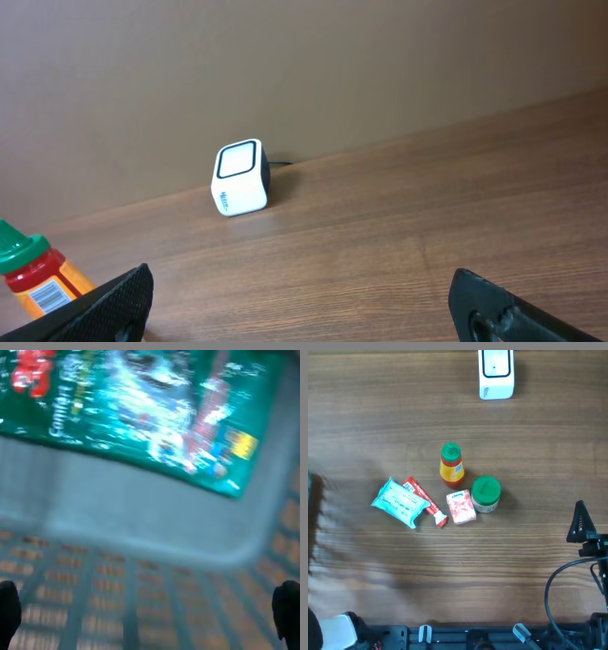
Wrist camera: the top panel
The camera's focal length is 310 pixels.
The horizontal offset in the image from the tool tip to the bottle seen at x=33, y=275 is 24.1 centimetres left.
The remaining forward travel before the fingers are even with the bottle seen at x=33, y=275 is 13.6 centimetres.
